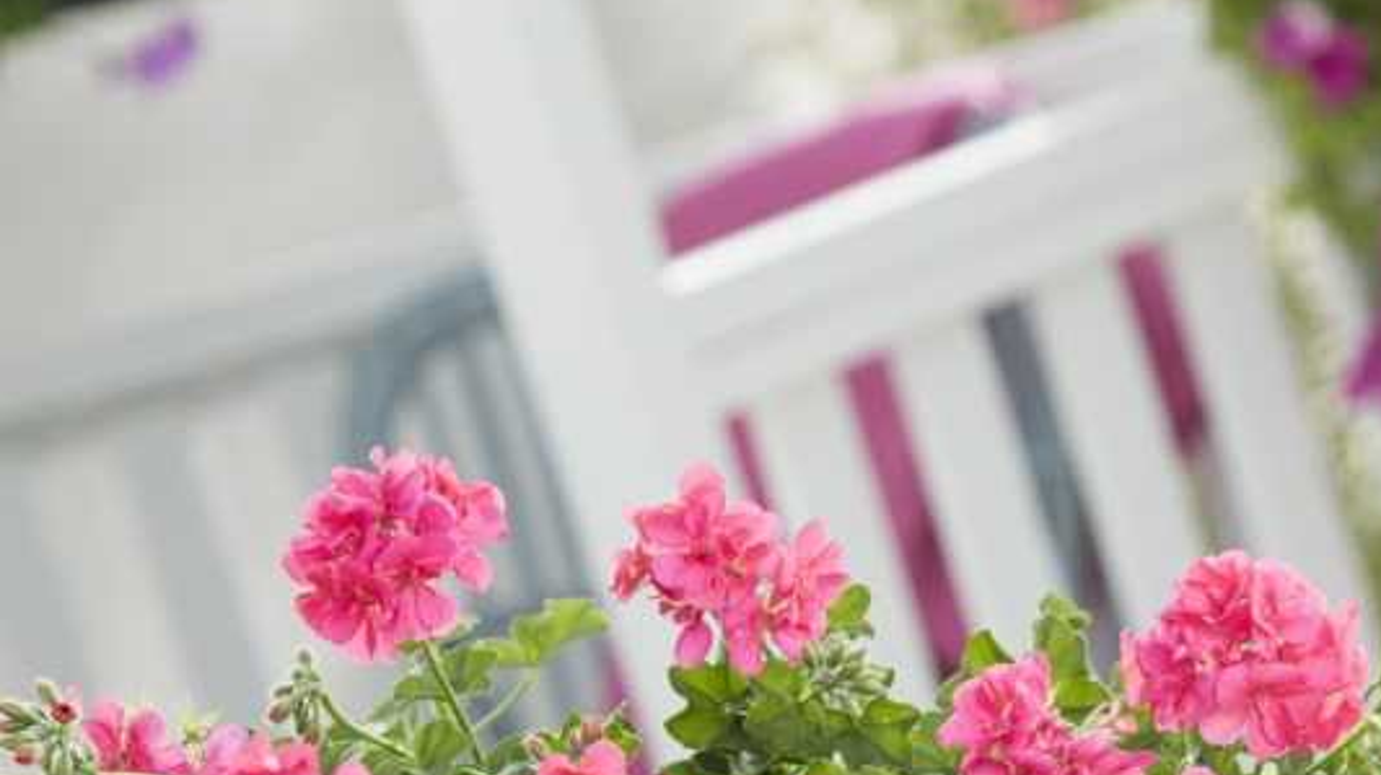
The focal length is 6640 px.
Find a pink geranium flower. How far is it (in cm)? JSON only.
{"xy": [1250, 659], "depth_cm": 215.6}
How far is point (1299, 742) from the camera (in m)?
2.170
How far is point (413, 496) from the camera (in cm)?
216.6
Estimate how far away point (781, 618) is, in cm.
217.7
